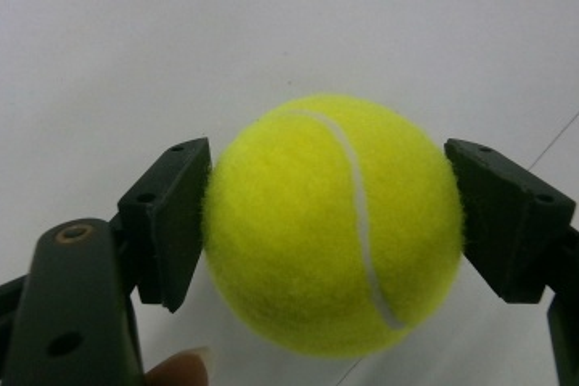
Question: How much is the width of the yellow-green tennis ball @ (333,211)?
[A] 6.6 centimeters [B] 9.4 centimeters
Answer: A

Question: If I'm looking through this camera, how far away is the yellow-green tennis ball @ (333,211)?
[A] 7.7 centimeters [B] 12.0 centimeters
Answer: A

